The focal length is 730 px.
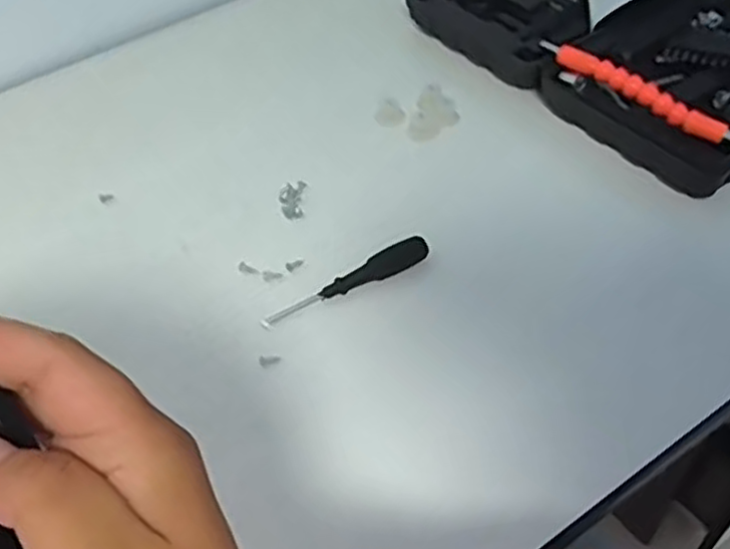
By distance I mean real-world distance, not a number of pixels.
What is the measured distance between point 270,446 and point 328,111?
0.311 meters

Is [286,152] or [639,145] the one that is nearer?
[639,145]

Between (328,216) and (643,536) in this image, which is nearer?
(328,216)

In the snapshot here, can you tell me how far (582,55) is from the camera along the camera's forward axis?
564mm

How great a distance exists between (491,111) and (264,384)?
32.0 centimetres

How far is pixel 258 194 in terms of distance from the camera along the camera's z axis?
0.556 meters

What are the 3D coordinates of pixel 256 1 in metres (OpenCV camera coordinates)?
(-0.110, -0.276, 0.761)

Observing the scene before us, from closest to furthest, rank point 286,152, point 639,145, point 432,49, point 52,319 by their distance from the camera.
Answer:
point 52,319 < point 639,145 < point 286,152 < point 432,49

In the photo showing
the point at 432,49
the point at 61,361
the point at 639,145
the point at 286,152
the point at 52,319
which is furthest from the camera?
the point at 432,49

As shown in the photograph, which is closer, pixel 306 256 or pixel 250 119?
pixel 306 256

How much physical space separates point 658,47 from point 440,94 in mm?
186

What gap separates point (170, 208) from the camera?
553mm

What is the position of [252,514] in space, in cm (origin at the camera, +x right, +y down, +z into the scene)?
(-6.1, 13.0, 38.6)

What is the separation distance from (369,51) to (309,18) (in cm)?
9.0

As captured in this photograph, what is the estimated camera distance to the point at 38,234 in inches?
21.01

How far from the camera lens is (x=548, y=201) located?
0.626 meters

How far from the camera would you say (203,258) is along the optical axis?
512mm

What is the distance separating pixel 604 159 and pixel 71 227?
40.9 cm

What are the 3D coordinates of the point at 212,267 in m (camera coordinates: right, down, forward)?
(-0.106, -0.004, 0.505)

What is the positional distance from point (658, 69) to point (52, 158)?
0.505m

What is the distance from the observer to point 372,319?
1.538 ft

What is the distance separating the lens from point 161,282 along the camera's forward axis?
497mm

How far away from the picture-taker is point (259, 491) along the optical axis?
0.393m
